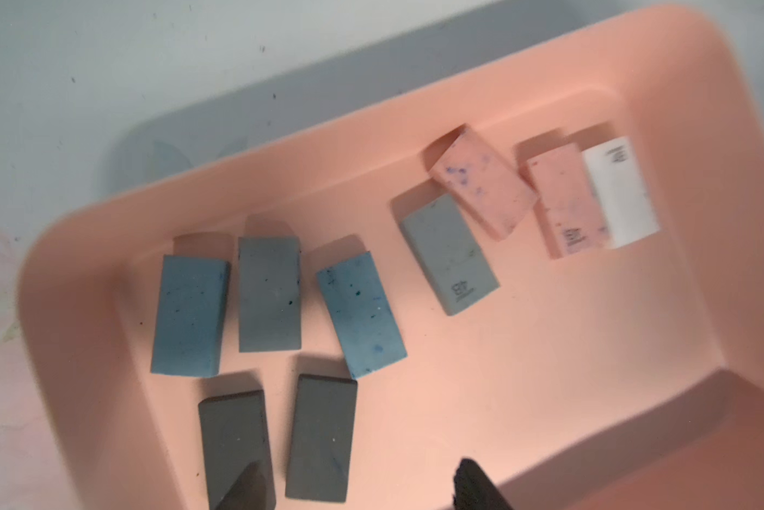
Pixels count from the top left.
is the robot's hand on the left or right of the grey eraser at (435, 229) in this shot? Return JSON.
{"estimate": "left"}
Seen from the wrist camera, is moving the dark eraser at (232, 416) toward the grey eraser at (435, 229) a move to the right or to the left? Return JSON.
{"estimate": "right"}
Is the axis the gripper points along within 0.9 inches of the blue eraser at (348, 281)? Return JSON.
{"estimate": true}
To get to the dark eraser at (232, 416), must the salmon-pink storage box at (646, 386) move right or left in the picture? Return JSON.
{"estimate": "left"}
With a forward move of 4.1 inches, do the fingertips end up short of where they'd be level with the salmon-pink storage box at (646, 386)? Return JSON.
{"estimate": false}
